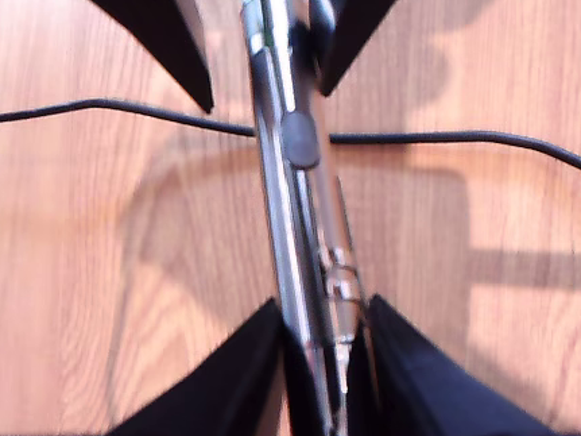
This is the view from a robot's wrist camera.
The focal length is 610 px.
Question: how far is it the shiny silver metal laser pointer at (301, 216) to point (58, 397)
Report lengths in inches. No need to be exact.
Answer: 9 inches

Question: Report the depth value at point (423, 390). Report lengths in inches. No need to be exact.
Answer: 4 inches

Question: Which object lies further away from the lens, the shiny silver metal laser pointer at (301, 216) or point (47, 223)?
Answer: point (47, 223)

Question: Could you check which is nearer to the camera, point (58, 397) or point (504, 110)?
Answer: point (504, 110)

